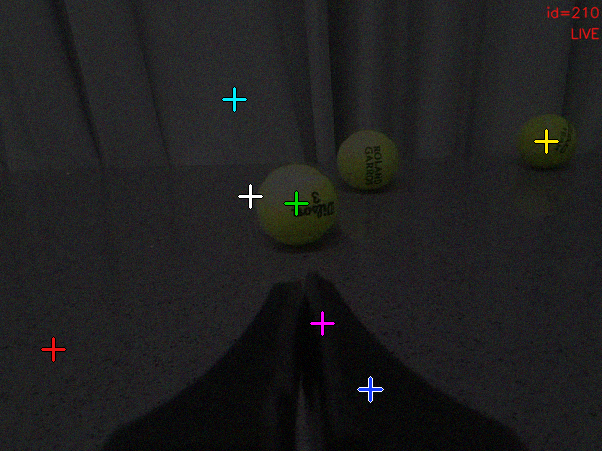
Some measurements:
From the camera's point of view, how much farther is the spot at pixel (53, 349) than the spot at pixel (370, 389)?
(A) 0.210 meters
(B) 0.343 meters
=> (A) 0.210 meters
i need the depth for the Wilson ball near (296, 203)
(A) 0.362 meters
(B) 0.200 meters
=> (A) 0.362 meters
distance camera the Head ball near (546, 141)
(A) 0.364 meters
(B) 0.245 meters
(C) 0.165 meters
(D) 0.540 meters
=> (D) 0.540 meters
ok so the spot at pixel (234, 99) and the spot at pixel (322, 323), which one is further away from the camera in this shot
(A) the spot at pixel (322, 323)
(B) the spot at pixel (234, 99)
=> (B) the spot at pixel (234, 99)
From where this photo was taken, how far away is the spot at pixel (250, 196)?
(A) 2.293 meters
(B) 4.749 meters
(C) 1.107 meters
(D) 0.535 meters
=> (D) 0.535 meters
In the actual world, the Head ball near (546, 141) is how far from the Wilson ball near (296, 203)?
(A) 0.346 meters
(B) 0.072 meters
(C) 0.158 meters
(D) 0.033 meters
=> (A) 0.346 meters
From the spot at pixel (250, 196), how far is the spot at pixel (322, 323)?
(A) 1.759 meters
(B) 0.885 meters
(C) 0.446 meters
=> (C) 0.446 meters
